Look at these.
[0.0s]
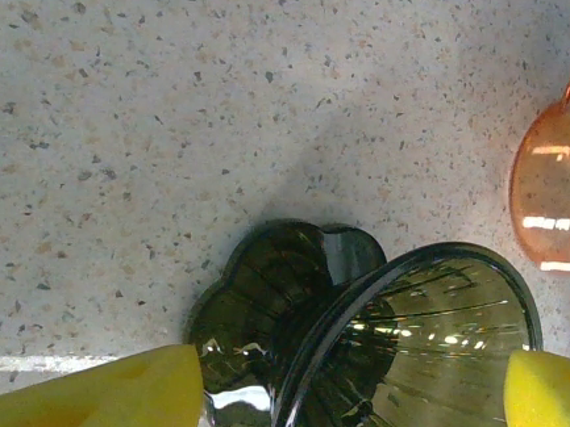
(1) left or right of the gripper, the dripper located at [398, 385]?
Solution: right
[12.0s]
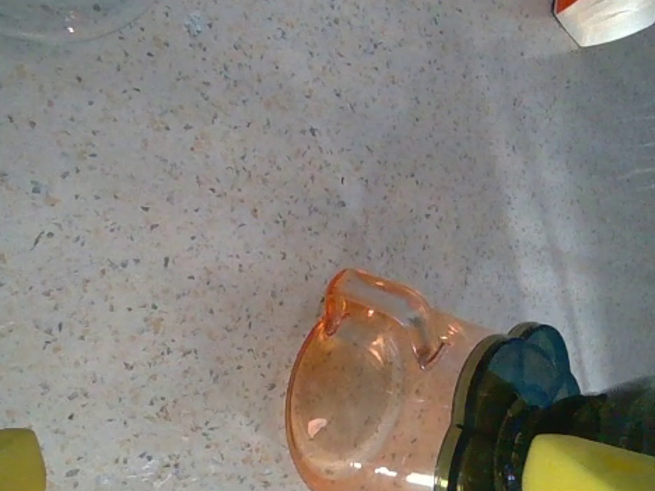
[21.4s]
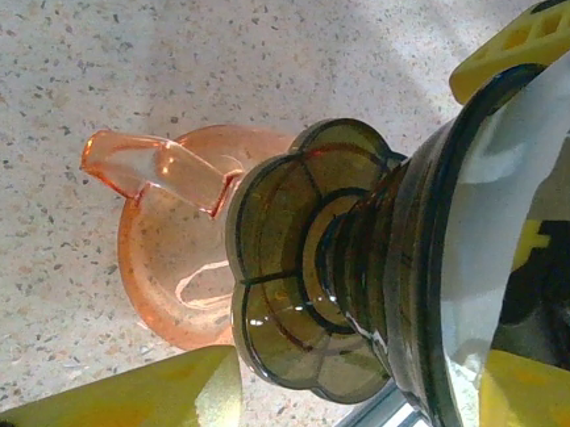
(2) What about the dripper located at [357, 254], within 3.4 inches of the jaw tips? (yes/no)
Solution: Yes
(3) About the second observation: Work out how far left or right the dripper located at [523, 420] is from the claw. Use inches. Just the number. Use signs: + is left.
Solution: -3.4
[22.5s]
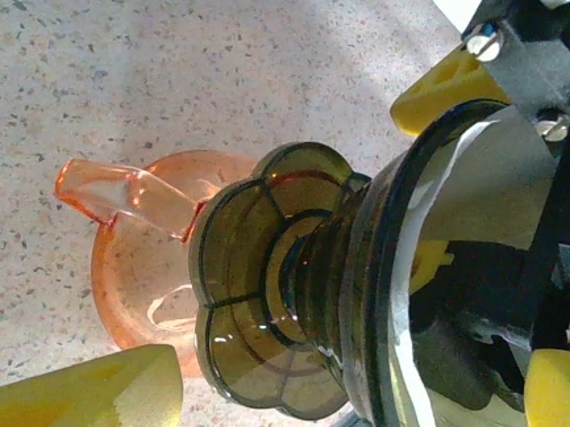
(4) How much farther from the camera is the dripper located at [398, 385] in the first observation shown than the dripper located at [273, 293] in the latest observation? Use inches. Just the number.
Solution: 1.3
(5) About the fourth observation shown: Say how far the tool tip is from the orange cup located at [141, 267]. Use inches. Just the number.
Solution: 6.5
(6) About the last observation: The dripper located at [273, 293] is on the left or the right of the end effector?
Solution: left
